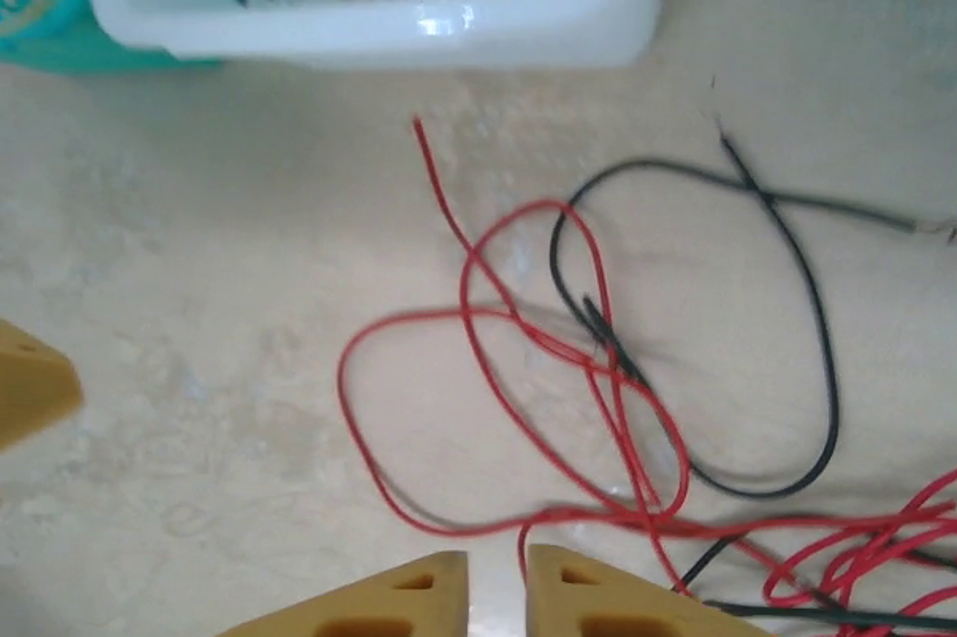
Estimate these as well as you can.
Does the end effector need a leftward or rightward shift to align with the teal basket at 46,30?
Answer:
left
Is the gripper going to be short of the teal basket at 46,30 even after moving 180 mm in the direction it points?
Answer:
yep
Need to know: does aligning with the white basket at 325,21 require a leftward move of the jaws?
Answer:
yep
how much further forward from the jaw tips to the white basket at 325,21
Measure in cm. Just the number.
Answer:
17.4
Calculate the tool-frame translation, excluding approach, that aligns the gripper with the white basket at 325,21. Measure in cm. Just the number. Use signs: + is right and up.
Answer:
[-6.2, 7.8]
